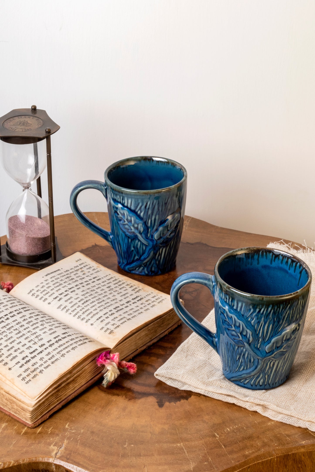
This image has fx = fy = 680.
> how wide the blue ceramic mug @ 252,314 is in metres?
about 0.111 m
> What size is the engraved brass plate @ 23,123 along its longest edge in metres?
about 0.040 m
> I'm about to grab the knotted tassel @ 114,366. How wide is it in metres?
about 0.032 m
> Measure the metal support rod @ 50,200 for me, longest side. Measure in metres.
about 0.135 m
